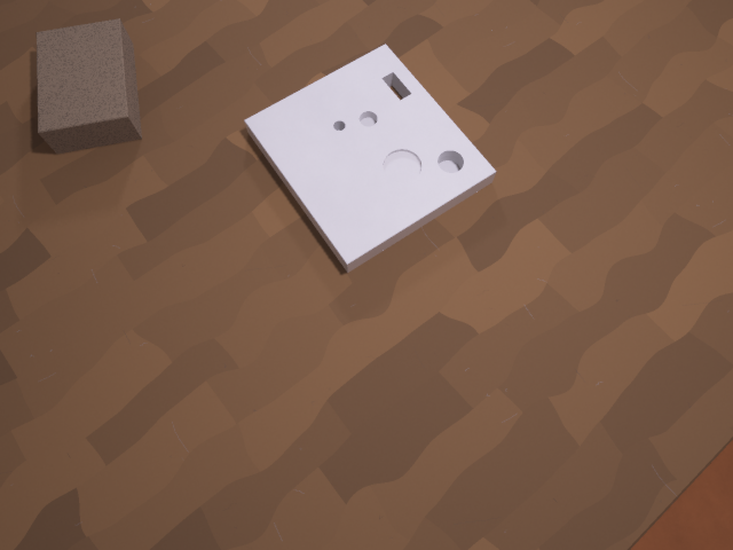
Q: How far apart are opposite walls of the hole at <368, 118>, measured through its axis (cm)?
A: 1.5
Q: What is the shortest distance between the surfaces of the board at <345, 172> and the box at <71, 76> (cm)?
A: 9.1
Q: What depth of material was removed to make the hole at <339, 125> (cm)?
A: 1.3
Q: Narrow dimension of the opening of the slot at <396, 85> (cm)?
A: 1.2
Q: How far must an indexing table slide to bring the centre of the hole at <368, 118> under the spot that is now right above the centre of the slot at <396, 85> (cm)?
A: 4.2
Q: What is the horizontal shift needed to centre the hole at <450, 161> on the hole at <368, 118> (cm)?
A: 7.9
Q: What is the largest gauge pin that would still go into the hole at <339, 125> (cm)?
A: 1.0
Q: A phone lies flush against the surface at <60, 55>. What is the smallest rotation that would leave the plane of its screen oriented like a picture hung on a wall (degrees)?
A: 90
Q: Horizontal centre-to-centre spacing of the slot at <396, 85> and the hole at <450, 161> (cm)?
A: 8.7
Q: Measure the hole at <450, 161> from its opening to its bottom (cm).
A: 1.5
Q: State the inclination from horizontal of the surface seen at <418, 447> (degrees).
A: 0
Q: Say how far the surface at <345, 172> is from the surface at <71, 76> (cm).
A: 24.5
